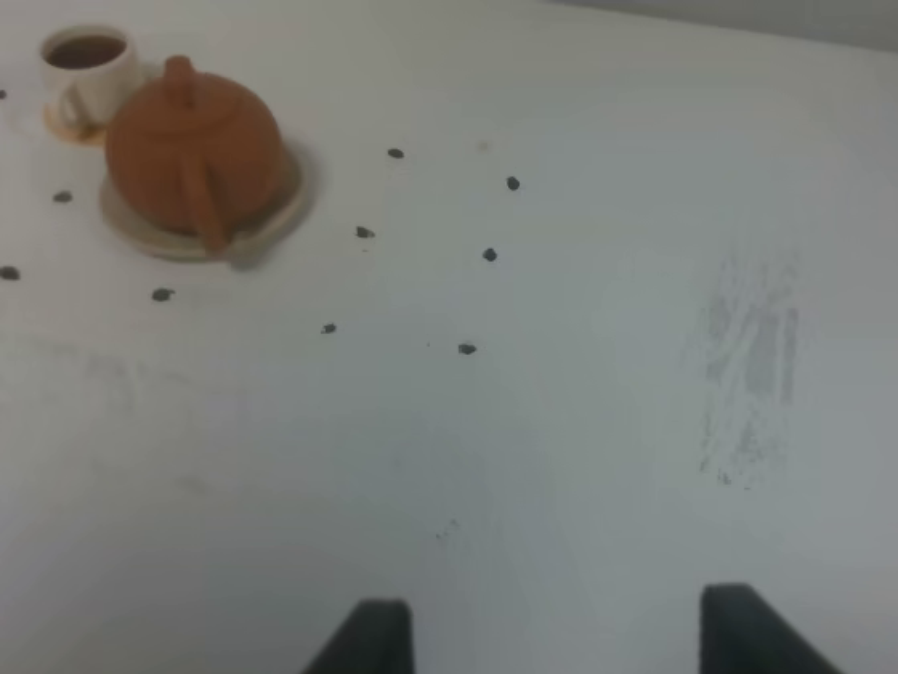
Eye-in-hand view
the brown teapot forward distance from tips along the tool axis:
0.390 metres
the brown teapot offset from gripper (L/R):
0.146 metres left
